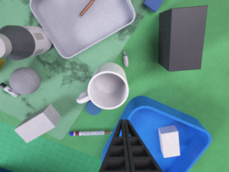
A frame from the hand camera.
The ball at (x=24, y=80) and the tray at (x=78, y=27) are 145 millimetres apart.
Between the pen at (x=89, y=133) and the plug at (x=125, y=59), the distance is 203 millimetres.
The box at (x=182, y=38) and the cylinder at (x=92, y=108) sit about 225 millimetres from each other.
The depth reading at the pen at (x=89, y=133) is 386 millimetres.
